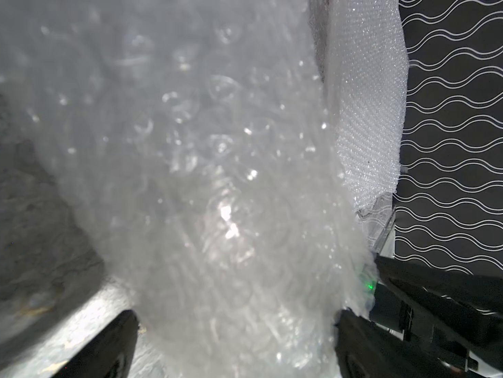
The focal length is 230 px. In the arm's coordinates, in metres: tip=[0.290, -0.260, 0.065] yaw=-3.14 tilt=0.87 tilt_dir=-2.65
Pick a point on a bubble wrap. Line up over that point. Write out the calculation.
Bubble wrap: pixel (366, 62)
Spot straight below the gripper: (170, 283)
Error right in the picture: about 0.282 m
Error up in the picture: about 0.194 m
Picture right, in the arm's axes = (cos(yaw), sin(yaw)) = (cos(-3.14), sin(-3.14)) = (-1.000, -0.002)
Picture up, in the arm's axes = (-sin(yaw), cos(yaw)) = (0.002, -1.000)
Move = error right * picture right + error up * picture up = 0.282 * (-1.000, -0.002) + 0.194 * (0.002, -1.000) = (-0.282, -0.195) m
New position = tip + move = (0.290, -0.260) + (-0.282, -0.195) = (0.008, -0.455) m
Distance to move = sqrt((-0.282)^2 + (-0.195)^2) = 0.343 m
Lined up before the move (within 0.02 m)? 0.343 >= 0.02, so no
